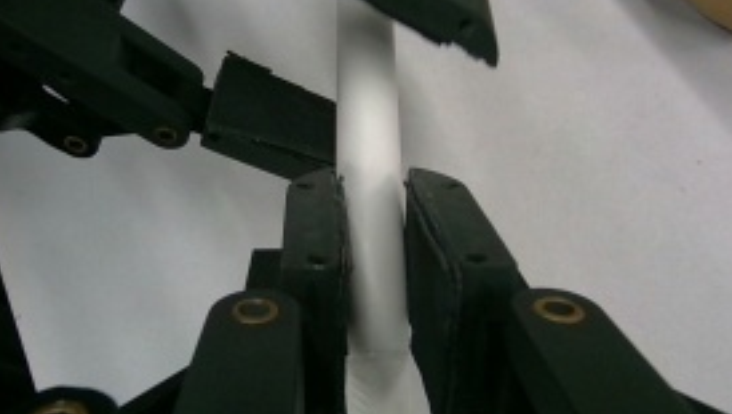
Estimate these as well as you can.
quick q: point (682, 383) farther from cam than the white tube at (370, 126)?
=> Yes
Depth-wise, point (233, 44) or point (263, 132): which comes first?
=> Point (263, 132)
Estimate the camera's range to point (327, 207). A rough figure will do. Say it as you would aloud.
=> Eighty-five millimetres
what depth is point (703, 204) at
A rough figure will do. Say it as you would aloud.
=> One hundred sixty-four millimetres
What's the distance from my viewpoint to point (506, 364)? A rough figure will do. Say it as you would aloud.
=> Seventy-four millimetres
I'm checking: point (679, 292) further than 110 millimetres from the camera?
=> Yes
